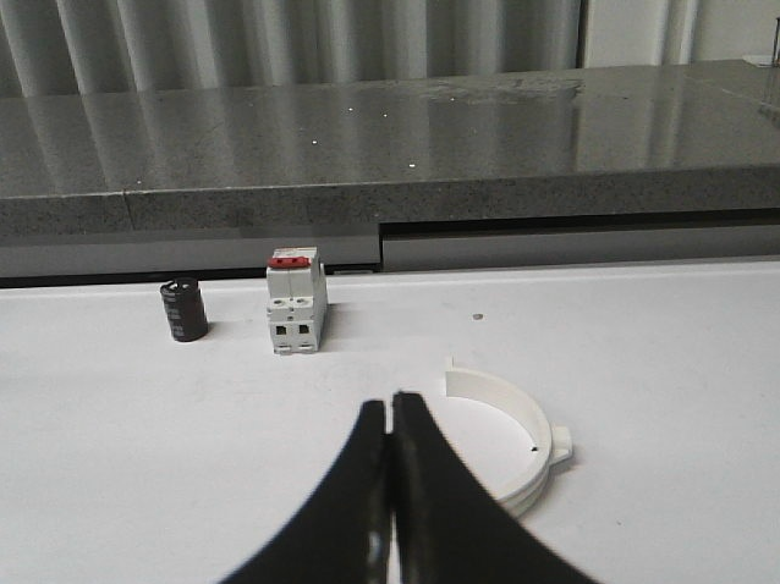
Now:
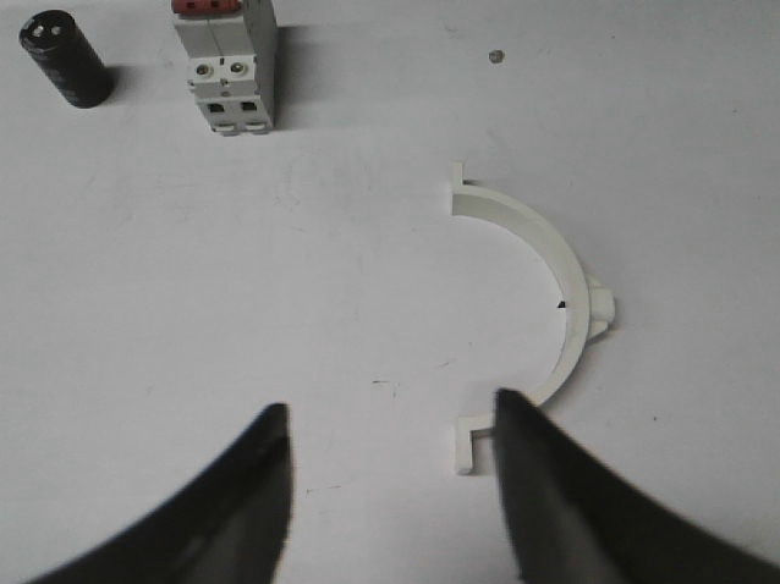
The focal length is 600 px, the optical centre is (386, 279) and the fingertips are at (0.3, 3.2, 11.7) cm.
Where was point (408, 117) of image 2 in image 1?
[415, 345]
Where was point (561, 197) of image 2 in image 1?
[529, 386]
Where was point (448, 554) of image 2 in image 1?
out of view
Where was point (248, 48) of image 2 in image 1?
[310, 291]
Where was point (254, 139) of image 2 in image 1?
[303, 357]
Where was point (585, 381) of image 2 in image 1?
[556, 498]
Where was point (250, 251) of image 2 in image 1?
[290, 416]
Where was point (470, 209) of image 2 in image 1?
[459, 386]
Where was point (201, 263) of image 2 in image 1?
[252, 424]
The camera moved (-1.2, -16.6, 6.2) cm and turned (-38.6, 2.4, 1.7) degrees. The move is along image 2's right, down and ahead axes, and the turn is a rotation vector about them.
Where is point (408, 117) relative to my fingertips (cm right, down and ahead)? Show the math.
Same point in image 1: (415, 345)
Lens distortion: small
Without the rotation = (415, 345) rotated by (38.6, -2.4, -1.7) degrees = (387, -101)
Disparity in y = -101 - 117 = -218 px
Pixels from centre = -101 - 279 = -380 px
Depth = (focal length · move down - pixels from centre · move ahead) / disparity = (600 · (-16.6) - (-380) · 6.2) / (-218) = (-9960 - (-2356)) / (-218) = -7604 / (-218) = 34.9 cm
Right of the camera = (x - centre x) · depth / focal length = (408 - 386) · 34.9 / 600 = 1.3 cm
Down from the camera = (y - centre y) · depth / focal length = (117 - 279) · 34.9 / 600 = -9.4 cm
From the fingertips = (right, down, depth) - fingertips = (1.3, -9.4, 34.9) - (0.3, 3.2, 11.7) = (1.0, -12.6, 23.2) cm
Between the fingers? no
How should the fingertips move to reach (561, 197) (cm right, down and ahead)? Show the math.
Same point in image 1: (529, 386)
Lens distortion: small
Without the rotation = (529, 386) rotated by (38.6, -2.4, -1.7) degrees = (514, -50)
Disparity in y = -50 - 197 = -247 px
Pixels from centre = -50 - 279 = -329 px
Depth = (focal length · move down - pixels from centre · move ahead) / disparity = (600 · (-16.6) - (-329) · 6.2) / (-247) = (-9960 - (-2039.8)) / (-247) = -7920.2 / (-247) = 32.1 cm
Right of the camera = (x - centre x) · depth / focal length = (561 - 386) · 32.1 / 600 = 9.4 cm
Down from the camera = (y - centre y) · depth / focal length = (197 - 279) · 32.1 / 600 = -4.4 cm
From the fingertips = (right, down, depth) - fingertips = (9.4, -4.4, 32.1) - (0.3, 3.2, 11.7) = (9.1, -7.6, 20.4) cm
Between the fingers? no
